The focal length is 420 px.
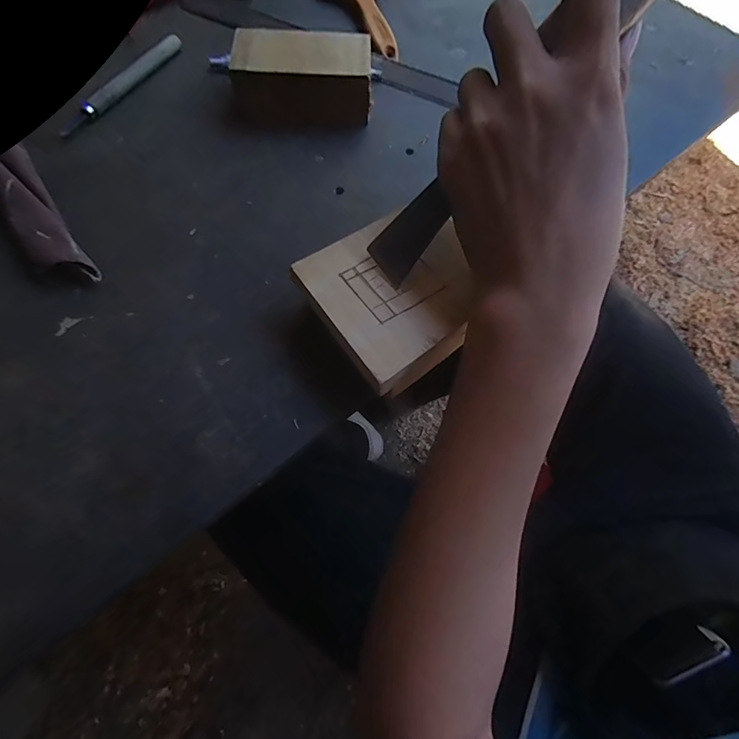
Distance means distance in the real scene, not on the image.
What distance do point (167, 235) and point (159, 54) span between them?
7.59 inches

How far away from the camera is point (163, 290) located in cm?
26.2

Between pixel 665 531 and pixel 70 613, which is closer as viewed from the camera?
pixel 665 531

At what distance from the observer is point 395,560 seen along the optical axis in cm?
23.0

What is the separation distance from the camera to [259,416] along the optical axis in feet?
0.75

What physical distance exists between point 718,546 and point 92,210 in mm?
538

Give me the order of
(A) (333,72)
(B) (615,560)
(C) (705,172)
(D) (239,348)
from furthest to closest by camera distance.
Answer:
(C) (705,172) → (B) (615,560) → (A) (333,72) → (D) (239,348)

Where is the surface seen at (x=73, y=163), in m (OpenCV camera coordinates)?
(-0.211, -0.147, 0.297)

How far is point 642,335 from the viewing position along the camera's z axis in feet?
1.37

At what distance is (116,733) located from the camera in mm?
756

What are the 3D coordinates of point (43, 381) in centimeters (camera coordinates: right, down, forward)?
(-18.3, 0.7, 23.4)

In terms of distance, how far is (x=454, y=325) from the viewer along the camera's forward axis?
0.21 m

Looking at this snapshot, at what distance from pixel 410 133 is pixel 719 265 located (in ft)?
4.45

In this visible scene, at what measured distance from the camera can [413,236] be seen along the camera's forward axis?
232 millimetres

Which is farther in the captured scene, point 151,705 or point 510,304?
point 151,705

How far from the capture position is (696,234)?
126.0cm

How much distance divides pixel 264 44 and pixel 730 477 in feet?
1.75

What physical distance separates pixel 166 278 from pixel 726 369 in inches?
53.74

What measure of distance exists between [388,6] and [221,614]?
3.353 feet

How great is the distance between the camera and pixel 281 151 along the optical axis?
0.32 meters

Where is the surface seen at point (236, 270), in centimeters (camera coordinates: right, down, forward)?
(-8.6, -6.4, 26.9)

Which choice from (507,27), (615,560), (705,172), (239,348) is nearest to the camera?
(507,27)

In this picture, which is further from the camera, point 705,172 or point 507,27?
point 705,172
